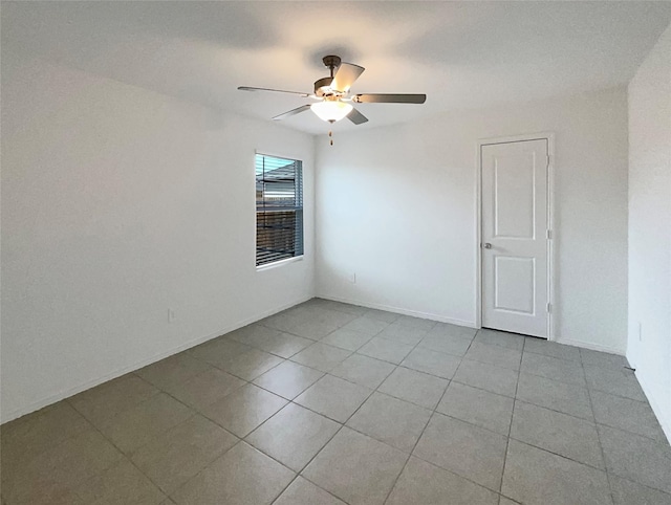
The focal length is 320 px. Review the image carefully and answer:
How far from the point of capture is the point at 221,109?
135 inches

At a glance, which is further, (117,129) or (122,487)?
(117,129)

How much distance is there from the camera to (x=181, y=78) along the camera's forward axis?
261cm

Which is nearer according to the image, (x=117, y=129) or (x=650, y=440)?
(x=650, y=440)

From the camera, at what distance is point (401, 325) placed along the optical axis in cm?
385

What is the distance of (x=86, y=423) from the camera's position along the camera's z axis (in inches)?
83.9

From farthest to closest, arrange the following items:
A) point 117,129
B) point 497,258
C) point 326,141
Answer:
point 326,141 > point 497,258 > point 117,129

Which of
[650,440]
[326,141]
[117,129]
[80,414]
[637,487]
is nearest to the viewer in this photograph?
[637,487]

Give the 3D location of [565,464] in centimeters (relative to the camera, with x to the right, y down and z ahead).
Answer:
(124, 114, 174)

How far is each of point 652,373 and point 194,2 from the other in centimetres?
367

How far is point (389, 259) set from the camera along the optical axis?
4.30 meters

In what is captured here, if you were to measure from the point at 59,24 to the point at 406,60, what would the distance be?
2.15m

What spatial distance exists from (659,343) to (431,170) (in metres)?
2.55

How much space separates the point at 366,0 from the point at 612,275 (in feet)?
10.3

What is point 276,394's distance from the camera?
2439mm

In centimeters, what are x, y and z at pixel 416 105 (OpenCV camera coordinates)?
(84, -152, 335)

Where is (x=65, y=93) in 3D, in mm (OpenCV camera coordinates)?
(-1967, -1157, 2357)

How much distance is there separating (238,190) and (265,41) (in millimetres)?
1874

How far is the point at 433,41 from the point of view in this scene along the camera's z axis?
2.06 m

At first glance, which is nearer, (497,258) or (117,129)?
(117,129)

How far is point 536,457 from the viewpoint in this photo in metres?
1.80

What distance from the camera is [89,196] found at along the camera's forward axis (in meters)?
2.51

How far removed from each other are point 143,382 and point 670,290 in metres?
3.72
